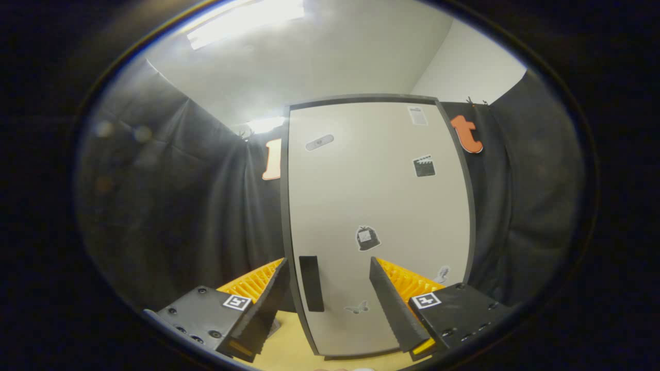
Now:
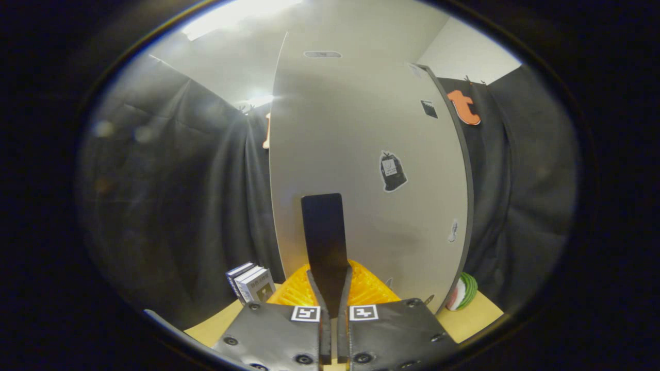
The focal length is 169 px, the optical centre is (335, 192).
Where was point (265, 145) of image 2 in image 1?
[264, 176]
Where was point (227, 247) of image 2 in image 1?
[226, 276]
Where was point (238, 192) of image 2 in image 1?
[237, 222]
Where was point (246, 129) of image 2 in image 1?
[246, 156]
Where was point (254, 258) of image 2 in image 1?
hidden
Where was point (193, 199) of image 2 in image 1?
[191, 229]
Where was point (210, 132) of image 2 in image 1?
[208, 159]
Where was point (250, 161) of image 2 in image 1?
[249, 191]
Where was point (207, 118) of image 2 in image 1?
[205, 144]
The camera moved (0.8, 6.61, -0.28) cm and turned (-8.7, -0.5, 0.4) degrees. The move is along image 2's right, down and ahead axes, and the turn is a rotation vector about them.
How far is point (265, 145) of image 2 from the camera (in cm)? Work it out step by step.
Match in image 1: (264, 176)
Lens distortion: too large to triangulate
Depth: about 80.8 cm
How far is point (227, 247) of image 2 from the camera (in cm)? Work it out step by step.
Match in image 1: (226, 276)
Lens distortion: too large to triangulate
Depth: about 66.9 cm
